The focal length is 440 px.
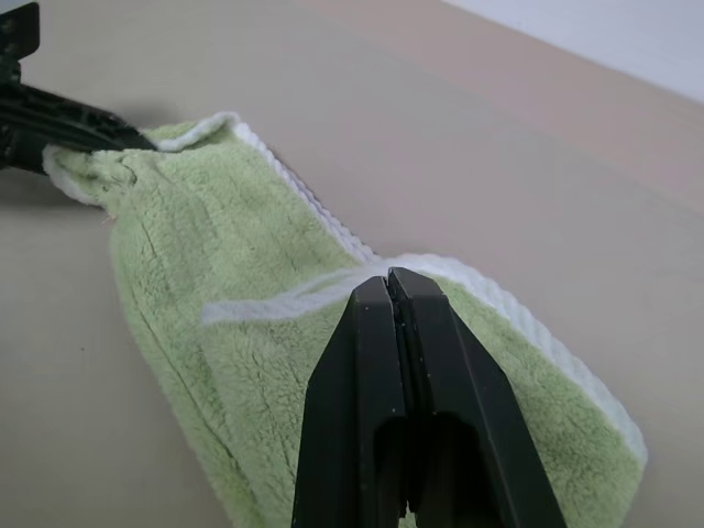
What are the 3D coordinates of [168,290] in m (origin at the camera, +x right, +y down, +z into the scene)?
(-0.075, 0.011, 0.182)

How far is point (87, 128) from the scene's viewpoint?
0.759 ft

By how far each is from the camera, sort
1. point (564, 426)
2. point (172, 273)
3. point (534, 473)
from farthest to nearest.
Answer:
point (172, 273) → point (564, 426) → point (534, 473)

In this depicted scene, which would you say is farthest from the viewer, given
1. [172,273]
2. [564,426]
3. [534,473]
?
[172,273]

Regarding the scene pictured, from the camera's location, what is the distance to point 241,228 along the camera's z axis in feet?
0.70

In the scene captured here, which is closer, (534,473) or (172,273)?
(534,473)

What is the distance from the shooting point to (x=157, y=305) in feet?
0.58

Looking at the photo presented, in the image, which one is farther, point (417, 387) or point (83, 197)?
point (83, 197)

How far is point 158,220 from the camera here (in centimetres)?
20.2

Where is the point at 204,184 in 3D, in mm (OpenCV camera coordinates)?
(-76, -42, 231)

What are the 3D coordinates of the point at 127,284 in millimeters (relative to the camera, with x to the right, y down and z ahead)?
(-94, 9, 185)

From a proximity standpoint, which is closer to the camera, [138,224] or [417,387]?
[417,387]

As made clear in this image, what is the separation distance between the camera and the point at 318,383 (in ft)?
0.21

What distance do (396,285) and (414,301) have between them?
0.45 inches

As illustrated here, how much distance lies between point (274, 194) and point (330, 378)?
0.18 metres

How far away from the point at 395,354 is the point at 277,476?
0.188 ft

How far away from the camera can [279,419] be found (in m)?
0.11

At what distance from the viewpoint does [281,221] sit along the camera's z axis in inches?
8.60

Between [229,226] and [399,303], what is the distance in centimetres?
15.2

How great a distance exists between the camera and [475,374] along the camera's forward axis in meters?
0.06

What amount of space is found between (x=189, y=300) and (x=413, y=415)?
0.461ft

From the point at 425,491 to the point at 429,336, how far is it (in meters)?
0.02

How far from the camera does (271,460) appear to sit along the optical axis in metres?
0.10
